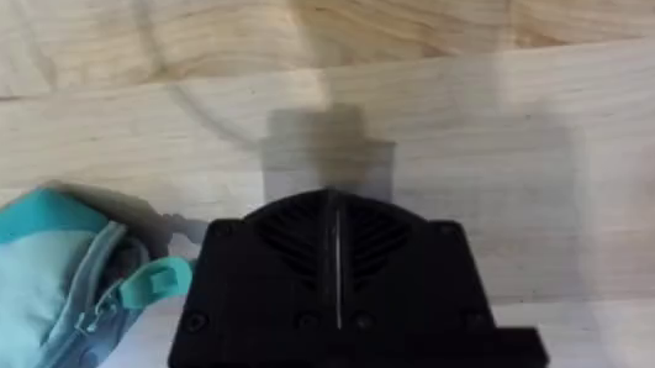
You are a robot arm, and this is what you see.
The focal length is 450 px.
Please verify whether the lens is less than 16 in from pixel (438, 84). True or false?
True
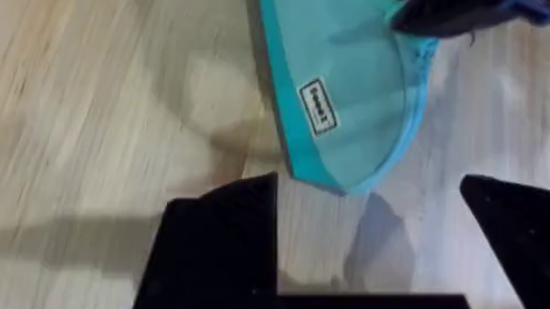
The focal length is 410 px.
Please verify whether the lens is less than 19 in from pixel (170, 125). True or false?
True
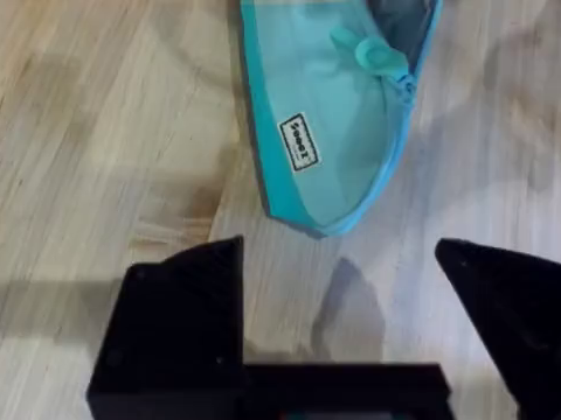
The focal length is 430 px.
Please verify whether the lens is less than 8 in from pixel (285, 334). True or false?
False
